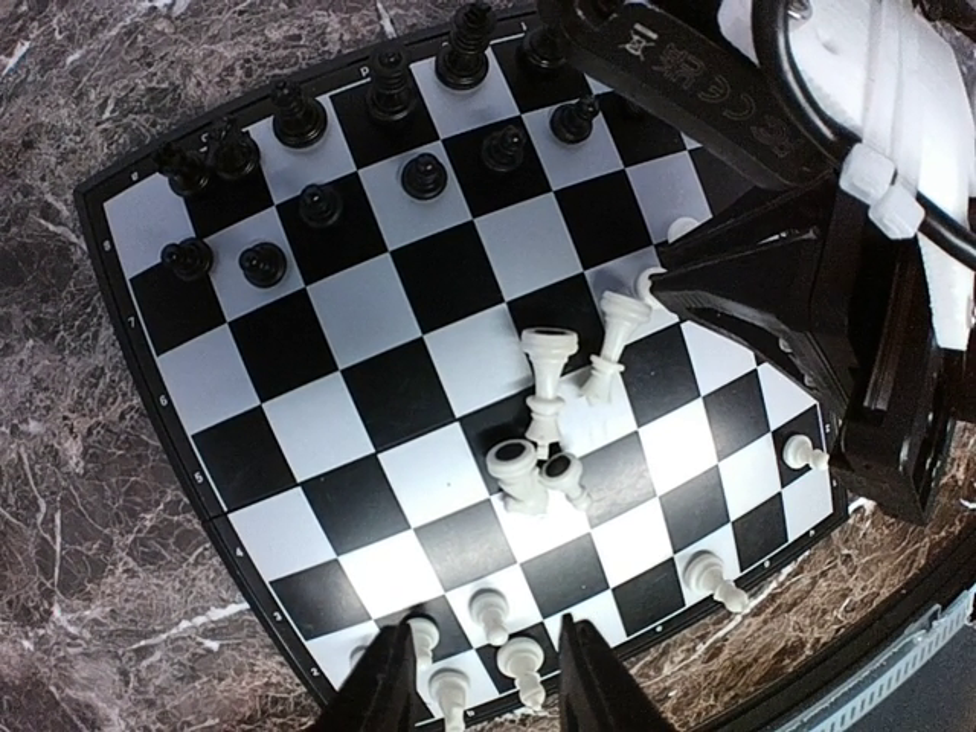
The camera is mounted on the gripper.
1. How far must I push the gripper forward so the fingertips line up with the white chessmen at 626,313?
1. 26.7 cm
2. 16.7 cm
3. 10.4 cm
3
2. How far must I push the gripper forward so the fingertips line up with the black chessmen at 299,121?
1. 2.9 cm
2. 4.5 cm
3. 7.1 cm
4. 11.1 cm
4
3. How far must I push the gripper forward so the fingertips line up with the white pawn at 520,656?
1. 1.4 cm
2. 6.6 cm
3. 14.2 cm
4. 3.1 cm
2
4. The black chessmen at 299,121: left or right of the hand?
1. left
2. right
1
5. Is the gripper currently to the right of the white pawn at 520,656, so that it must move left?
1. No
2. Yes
1
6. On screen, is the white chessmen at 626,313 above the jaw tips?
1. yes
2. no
1
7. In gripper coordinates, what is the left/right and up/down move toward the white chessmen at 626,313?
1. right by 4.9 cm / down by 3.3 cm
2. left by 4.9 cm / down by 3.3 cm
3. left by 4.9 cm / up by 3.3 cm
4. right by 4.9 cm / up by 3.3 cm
4
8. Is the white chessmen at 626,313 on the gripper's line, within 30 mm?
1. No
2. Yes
1
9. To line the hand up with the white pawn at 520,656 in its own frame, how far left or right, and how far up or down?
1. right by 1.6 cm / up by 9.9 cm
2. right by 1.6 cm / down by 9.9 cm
2
